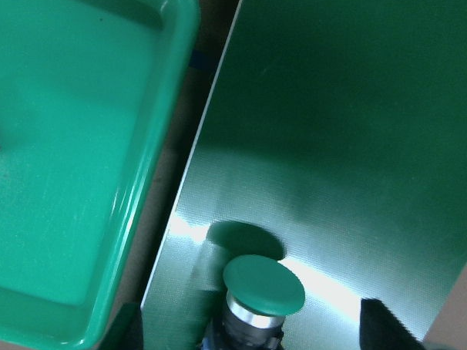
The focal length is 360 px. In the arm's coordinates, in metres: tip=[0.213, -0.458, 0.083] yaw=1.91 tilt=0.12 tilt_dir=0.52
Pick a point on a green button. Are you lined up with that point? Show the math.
Green button: pixel (263, 282)
Spot straight below the gripper: (248, 307)
Error right in the picture ≈ 0.008 m
Error up in the picture ≈ 0.008 m
Picture right, in the arm's axes = (cos(yaw), sin(yaw)) = (cos(1.91), sin(1.91)) = (-0.333, 0.943)
Picture up, in the arm's axes = (-sin(yaw), cos(yaw)) = (-0.943, -0.333)
Move = error right · picture right + error up · picture up = 0.008 · (-0.333, 0.943) + 0.008 · (-0.943, -0.333) = (-0.010, 0.005) m
New position = tip + move = (0.213, -0.458) + (-0.010, 0.005) = (0.203, -0.453) m
Distance to move = √((-0.010)² + 0.005²) = 0.011 m
Lined up (within 0.02 m)? 0.011 < 0.02, so yes
